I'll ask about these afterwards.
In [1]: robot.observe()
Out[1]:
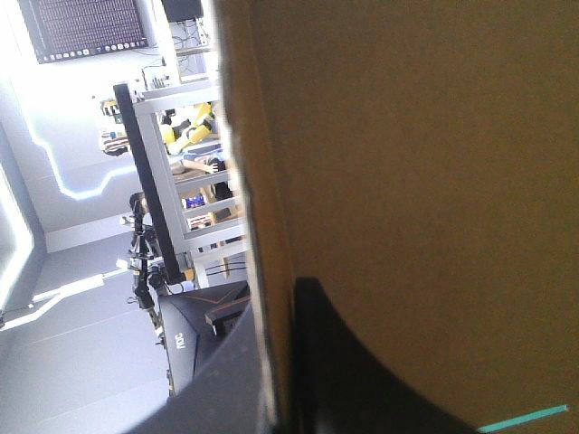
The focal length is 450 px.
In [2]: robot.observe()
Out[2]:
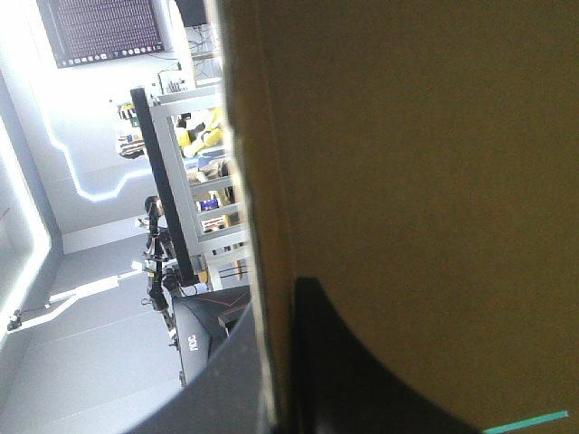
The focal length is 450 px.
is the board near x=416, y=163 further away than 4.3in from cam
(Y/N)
Y.
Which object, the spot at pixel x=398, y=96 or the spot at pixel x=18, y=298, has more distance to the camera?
The farther one is the spot at pixel x=18, y=298.
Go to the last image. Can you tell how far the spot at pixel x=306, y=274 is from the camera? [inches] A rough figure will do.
Estimated at 6in.
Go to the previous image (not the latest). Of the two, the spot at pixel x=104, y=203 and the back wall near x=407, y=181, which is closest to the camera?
The back wall near x=407, y=181 is the nearer one.
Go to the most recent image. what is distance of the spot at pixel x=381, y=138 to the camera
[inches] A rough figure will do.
About 6in.
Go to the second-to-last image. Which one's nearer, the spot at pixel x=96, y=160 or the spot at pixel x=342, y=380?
The spot at pixel x=342, y=380, I think.
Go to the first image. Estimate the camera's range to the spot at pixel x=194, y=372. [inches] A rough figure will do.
Maybe 57in.
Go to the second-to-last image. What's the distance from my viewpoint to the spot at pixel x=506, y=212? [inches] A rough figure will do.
Maybe 6in.
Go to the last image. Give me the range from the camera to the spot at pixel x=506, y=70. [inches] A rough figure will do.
Maybe 6in.
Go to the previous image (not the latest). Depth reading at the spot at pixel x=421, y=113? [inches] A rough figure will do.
6in from the camera.
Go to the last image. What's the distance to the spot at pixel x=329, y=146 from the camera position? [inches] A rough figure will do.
6in from the camera.
